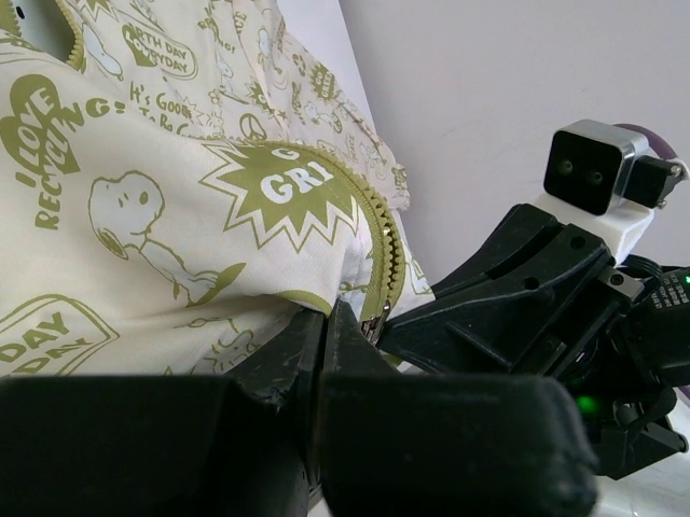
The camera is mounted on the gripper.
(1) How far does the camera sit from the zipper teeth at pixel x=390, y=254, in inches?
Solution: In camera coordinates, the zipper teeth at pixel x=390, y=254 has a depth of 6.2 in.
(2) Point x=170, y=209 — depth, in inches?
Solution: Relative to the camera, point x=170, y=209 sits at a depth of 4.8 in.
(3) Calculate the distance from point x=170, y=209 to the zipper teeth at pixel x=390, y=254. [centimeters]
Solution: The vector from point x=170, y=209 to the zipper teeth at pixel x=390, y=254 has a length of 7.8 cm.
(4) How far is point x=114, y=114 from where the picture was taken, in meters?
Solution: The camera sees point x=114, y=114 at a depth of 0.120 m.
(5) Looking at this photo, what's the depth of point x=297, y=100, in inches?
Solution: The estimated depth of point x=297, y=100 from the camera is 20.2 in.
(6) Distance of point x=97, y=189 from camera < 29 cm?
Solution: yes
